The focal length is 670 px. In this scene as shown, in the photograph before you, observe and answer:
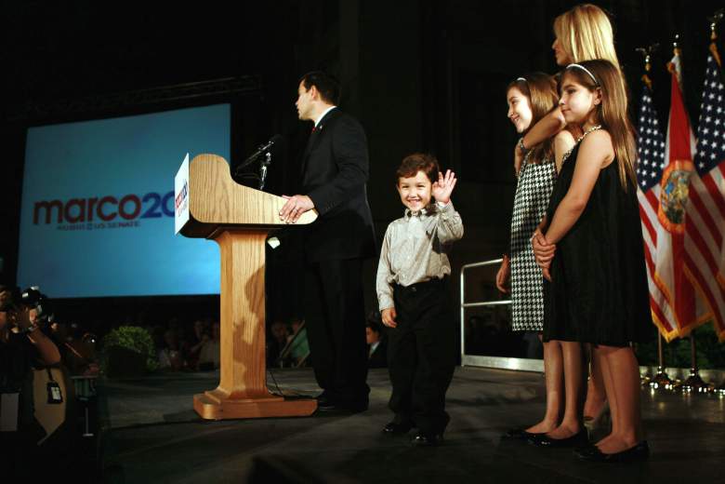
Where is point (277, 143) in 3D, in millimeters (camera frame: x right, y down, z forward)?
(-344, -397, 2709)

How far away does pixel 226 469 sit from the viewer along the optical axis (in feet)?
5.25

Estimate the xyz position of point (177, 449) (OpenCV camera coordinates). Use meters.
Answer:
(-0.52, 0.58, 1.89)

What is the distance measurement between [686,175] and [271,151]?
3610mm

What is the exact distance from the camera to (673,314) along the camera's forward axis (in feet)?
15.7

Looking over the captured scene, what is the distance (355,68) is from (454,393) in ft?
24.4

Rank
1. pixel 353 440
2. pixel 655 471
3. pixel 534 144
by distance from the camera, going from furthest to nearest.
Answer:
pixel 534 144, pixel 353 440, pixel 655 471

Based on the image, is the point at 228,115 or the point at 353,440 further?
the point at 228,115

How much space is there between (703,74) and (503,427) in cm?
928

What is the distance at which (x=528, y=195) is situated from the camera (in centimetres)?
240

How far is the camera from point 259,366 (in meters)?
2.58

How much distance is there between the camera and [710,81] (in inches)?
193

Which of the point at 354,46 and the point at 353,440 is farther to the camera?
the point at 354,46

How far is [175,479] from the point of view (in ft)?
4.96

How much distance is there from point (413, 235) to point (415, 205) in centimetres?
11

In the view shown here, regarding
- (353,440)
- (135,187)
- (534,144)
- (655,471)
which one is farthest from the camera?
(135,187)

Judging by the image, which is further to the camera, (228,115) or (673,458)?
(228,115)

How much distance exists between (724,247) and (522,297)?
9.21 feet

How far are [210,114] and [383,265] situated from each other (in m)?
7.38

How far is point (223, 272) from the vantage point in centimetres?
266

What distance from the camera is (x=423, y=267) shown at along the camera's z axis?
2148mm

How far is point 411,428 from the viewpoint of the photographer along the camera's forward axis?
86.8 inches

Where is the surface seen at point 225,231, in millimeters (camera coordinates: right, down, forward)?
(-533, -42, 2602)
